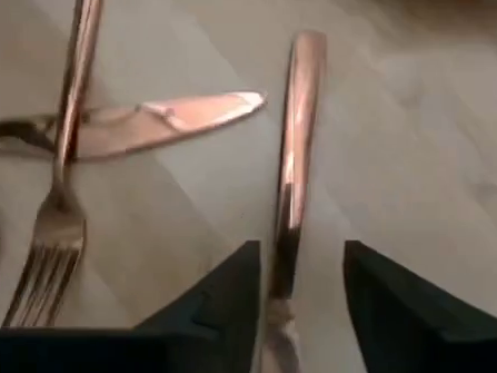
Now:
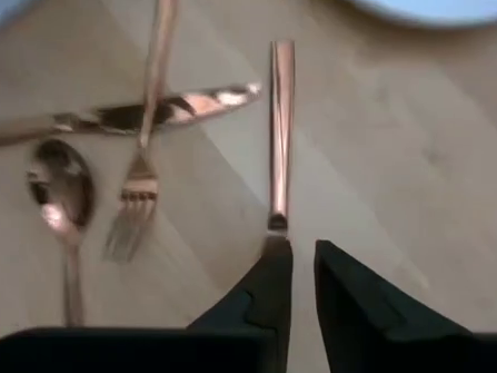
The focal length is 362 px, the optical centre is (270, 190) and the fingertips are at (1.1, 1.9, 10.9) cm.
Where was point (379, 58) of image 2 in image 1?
[412, 43]
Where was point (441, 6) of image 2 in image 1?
out of view
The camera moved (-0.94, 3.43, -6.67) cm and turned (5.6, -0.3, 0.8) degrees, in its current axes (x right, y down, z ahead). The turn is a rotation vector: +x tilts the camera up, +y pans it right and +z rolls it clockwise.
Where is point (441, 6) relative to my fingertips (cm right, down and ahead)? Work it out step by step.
Match in image 1: out of view, so can't triangulate
Depth by eye ≈ 21.8 cm
Right of the camera ≈ 10.4 cm
Down from the camera ≈ -11.2 cm
Offset = (right, down, depth) - fingertips = (10.4, -11.2, 21.8) - (1.1, 1.9, 10.9) = (9.3, -13.1, 10.9) cm
Is that point where the fingertips would close? no
